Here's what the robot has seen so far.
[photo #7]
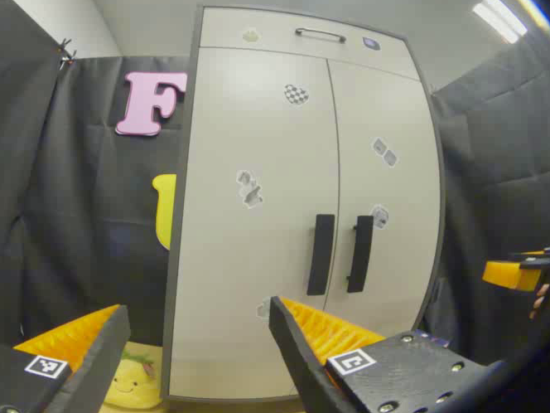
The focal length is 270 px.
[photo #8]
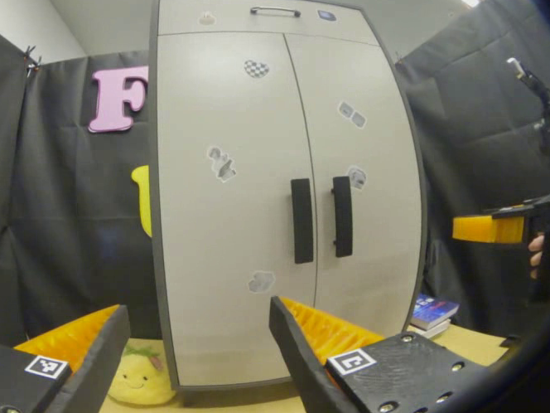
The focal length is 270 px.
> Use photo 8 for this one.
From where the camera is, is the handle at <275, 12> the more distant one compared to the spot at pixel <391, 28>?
no
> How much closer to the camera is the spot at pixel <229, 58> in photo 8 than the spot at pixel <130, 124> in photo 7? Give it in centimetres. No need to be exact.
41 cm
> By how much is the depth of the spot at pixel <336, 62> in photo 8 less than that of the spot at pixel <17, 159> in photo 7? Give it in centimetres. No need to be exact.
9 cm
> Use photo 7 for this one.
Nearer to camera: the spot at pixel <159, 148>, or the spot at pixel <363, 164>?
the spot at pixel <363, 164>
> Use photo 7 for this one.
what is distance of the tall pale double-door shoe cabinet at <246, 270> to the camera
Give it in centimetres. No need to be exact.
42 cm
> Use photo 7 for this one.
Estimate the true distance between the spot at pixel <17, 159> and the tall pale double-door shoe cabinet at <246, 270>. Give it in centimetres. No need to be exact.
87 cm
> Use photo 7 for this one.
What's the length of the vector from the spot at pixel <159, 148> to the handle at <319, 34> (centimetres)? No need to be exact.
67 cm
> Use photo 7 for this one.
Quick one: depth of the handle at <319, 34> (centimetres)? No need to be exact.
47 cm
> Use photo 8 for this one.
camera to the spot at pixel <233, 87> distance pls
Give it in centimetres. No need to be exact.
42 cm
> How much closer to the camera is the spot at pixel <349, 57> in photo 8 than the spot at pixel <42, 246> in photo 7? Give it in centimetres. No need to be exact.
18 cm
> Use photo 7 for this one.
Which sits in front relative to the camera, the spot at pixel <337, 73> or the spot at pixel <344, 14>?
the spot at pixel <337, 73>
